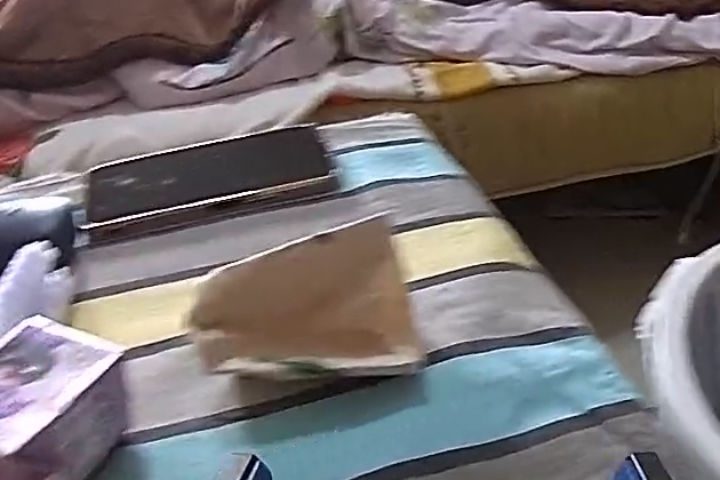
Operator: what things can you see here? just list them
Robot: striped cloth, brown paper item, flat dark rectangular object, purple and white package, pale round container, rumpled bedding, gripper tips
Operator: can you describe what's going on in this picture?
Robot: a surface covered with a striped cloth in grey, yellow and light blue has a brown paper item, a flat dark rectangular object and a purple and white package on it. behind it is a bed or couch with rumpled fabric, and a pale round bin-like container sits at the right edge. the tips of a gripper poke in at the bottom.
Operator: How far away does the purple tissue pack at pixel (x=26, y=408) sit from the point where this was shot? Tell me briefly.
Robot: 8.0 inches or so.
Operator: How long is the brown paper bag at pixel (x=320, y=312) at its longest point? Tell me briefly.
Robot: close to 3.5 inches
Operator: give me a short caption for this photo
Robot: a brown paper item and a dark flat object rest on a striped cloth beside some rumpled bedding.
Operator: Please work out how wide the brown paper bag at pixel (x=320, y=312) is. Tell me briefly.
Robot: Approximately 2.1 inches.
